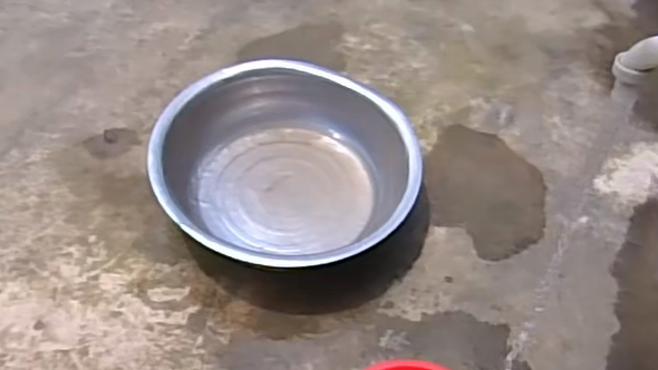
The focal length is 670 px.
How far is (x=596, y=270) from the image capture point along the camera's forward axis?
5.413 feet

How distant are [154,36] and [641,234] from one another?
1482 mm

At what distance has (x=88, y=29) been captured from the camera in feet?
6.662

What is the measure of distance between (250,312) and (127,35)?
0.990 metres

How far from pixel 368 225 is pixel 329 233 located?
0.325 feet

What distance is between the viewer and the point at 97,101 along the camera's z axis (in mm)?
1869

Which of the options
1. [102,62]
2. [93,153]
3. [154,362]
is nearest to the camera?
[154,362]

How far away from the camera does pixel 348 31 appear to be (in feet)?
6.892

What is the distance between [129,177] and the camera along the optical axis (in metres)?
1.730

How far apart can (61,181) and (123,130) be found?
0.695 feet

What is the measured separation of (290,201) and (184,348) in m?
0.459

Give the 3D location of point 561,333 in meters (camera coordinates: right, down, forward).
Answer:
(0.528, 0.338, 1.528)

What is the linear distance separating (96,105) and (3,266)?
1.721ft

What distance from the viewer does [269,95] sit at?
168.7 centimetres

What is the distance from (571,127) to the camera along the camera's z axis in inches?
74.55

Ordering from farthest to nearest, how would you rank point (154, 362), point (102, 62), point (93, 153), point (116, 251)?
point (102, 62), point (93, 153), point (116, 251), point (154, 362)

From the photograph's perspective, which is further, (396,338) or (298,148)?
(298,148)

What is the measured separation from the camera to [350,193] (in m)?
1.736

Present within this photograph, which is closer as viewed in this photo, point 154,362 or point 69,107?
point 154,362

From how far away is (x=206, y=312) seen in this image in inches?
60.21

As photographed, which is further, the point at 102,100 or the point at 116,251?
the point at 102,100

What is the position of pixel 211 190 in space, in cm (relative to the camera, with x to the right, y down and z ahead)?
(-29.8, 1.3, 170.6)

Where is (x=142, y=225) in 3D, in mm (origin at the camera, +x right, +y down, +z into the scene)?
(-457, 100, 1648)
